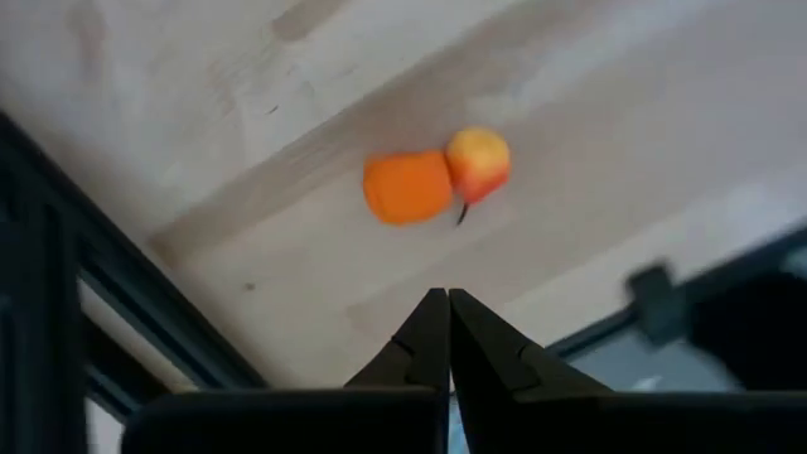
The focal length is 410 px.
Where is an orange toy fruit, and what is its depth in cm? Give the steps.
Pixel: (407, 178)
Endpoints: (364, 193), (450, 182)
Span in the image = √((450 - 364)² + (193 - 182)²) = 87 px
Physical span ≈ 4.2 cm
Depth = focal length × physical span / span in the image = 410 × 4.2 / 87 = 19.8 cm
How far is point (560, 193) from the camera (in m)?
0.230
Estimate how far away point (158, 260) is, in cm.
24.2
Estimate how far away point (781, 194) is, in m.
0.232
